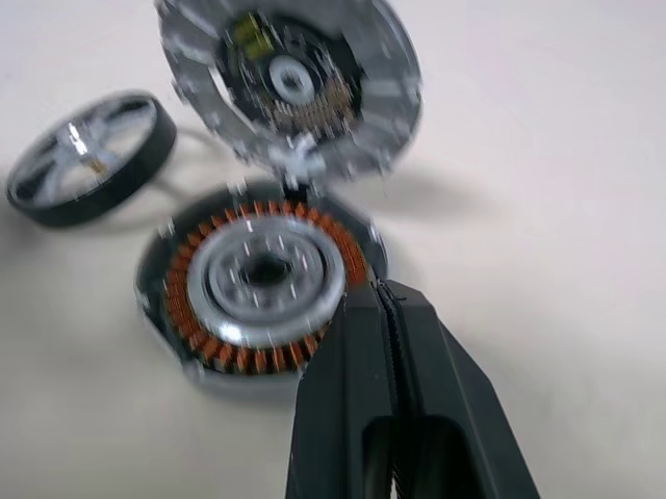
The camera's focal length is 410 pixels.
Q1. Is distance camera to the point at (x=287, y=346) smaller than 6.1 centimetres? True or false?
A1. False

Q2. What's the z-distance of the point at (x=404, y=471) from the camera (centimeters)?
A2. 6.6 centimetres

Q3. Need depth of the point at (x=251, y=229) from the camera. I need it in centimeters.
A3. 17.1 centimetres

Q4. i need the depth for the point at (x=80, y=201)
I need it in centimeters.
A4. 17.2 centimetres

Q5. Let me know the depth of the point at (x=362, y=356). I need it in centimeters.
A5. 6.7 centimetres

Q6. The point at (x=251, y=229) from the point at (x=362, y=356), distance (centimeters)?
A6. 11.3 centimetres

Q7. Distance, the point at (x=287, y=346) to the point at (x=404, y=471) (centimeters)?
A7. 8.0 centimetres

